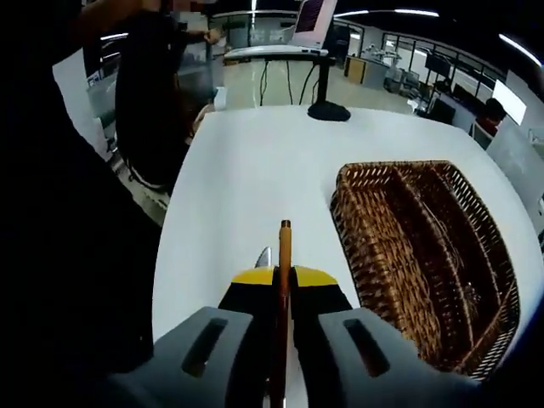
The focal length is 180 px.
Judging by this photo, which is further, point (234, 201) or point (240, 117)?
point (240, 117)

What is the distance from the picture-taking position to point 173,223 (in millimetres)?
189

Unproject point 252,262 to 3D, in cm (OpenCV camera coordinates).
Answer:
(-2.9, 7.1, 16.3)

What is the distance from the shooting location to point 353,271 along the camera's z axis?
0.499 feet

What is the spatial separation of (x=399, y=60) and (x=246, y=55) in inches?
230.35

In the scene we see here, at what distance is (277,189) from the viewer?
0.230m

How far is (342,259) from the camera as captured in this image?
0.165 metres

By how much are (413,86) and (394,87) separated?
24.44 inches

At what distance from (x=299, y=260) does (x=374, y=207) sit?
11.6 centimetres

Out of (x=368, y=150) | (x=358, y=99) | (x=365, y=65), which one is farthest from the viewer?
(x=365, y=65)

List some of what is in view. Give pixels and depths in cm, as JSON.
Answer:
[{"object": "wooden-handled utensil", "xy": [284, 251], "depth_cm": 11.3}, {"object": "monitor stand", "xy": [323, 109], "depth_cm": 37.3}, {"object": "basket", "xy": [337, 212], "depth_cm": 18.9}]

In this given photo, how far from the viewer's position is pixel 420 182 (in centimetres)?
21.7

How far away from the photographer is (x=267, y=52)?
34.7 centimetres

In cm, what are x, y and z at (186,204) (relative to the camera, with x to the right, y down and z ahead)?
(-12.2, 2.0, 20.9)

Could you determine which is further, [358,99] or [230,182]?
[358,99]

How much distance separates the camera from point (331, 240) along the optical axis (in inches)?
7.12

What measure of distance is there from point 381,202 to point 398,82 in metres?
5.797

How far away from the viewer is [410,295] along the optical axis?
124 millimetres
